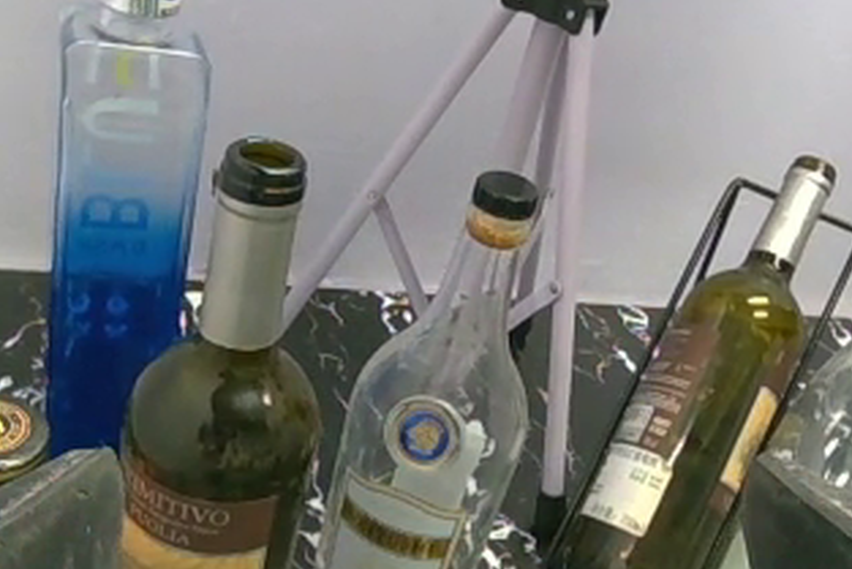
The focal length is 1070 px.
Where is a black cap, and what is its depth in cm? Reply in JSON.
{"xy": [262, 170], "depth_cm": 34.3}
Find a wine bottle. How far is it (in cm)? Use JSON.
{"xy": [668, 483], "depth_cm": 57.9}
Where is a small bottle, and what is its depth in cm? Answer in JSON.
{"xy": [439, 401], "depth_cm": 49.2}
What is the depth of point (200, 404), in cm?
38.1
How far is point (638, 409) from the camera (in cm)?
61.1
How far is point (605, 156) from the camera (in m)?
0.862
